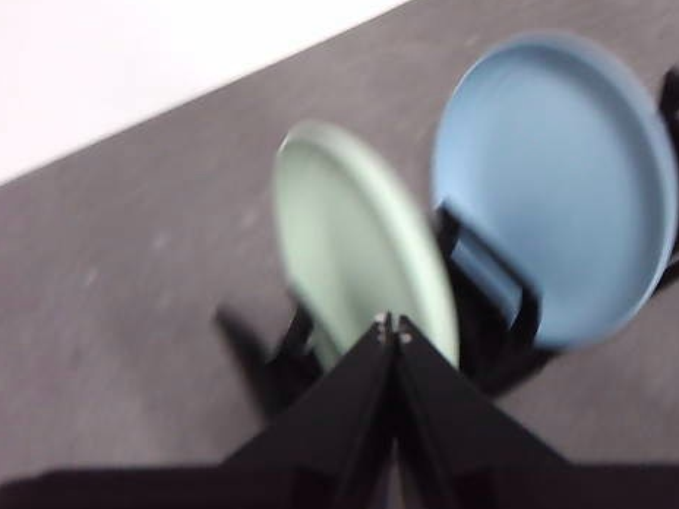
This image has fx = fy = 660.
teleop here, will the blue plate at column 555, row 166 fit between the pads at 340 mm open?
yes

